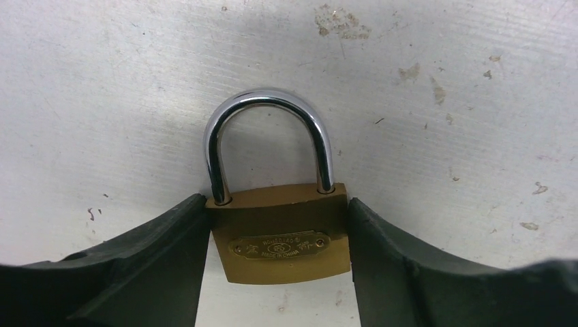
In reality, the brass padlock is 0.062 metres wide.
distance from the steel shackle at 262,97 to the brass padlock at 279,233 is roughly 0.064 metres
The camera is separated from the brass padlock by 0.141 metres.
